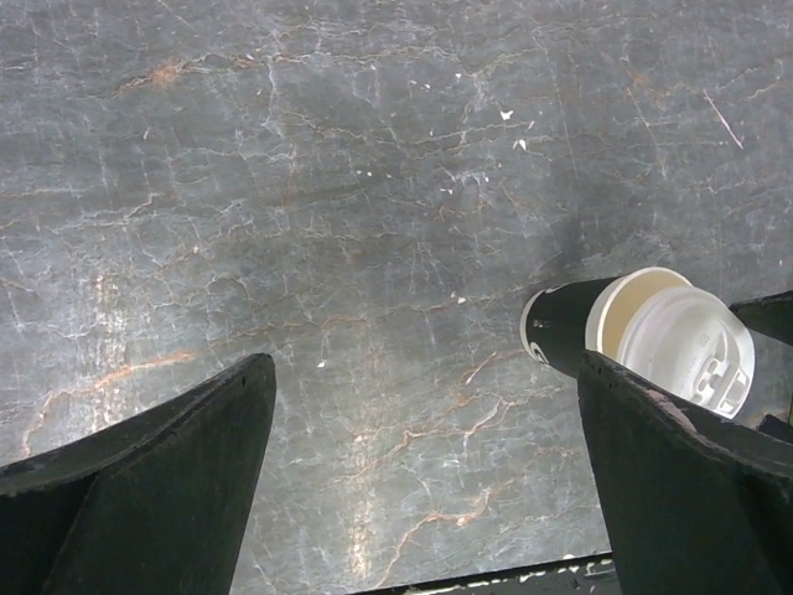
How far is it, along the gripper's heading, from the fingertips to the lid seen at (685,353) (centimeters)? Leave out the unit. 8.6
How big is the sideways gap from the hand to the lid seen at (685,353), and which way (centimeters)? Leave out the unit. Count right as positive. 14.6
